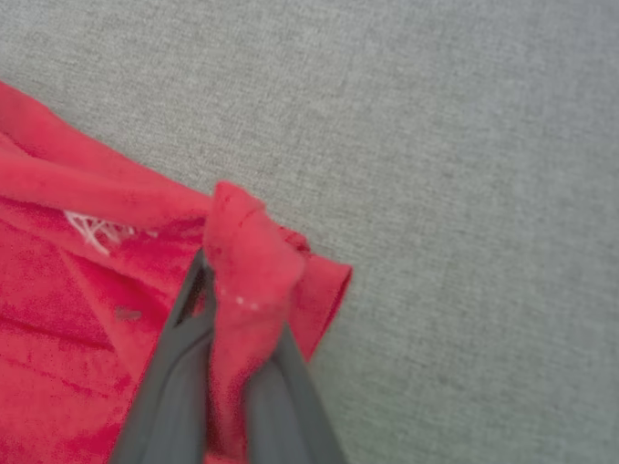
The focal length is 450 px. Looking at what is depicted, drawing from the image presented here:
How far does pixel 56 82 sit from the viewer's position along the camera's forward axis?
0.556ft

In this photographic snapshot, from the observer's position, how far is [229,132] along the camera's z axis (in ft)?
0.553

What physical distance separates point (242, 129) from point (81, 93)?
0.228ft

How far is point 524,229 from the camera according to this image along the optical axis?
0.555ft

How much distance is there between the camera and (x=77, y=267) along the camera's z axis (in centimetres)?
13.9

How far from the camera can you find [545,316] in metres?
0.159

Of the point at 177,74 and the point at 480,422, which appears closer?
the point at 480,422

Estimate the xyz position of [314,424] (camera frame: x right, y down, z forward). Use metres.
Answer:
(0.001, 0.027, 0.064)

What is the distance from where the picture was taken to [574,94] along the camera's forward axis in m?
0.194

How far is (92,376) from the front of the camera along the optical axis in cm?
13.1

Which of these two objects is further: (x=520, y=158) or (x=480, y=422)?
(x=520, y=158)

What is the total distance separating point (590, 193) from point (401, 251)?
0.239 ft

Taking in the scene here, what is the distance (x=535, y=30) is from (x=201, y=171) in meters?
0.153

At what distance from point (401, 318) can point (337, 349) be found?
2.3 centimetres

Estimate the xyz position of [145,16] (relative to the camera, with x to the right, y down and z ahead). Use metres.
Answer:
(-0.072, -0.096, 0.187)

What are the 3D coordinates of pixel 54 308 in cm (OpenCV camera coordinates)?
(-8.5, 2.6, 13.6)

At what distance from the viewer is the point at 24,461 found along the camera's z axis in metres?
0.122

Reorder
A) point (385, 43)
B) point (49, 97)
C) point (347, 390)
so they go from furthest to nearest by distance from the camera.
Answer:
point (385, 43) → point (49, 97) → point (347, 390)

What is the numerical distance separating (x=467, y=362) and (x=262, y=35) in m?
0.147

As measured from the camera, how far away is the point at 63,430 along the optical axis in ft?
0.410

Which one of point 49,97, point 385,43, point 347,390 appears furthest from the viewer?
point 385,43

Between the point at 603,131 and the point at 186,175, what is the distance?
0.517ft
